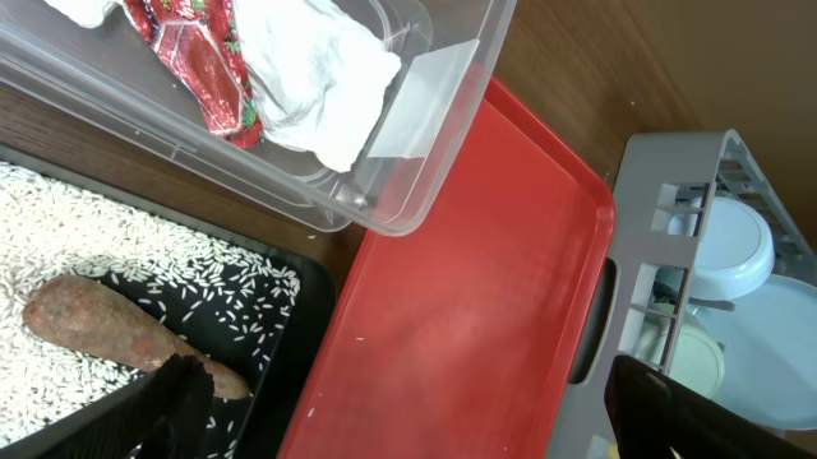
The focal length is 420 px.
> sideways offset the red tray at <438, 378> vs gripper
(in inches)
1.0 right
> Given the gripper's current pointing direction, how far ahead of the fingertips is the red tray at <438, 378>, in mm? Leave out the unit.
197
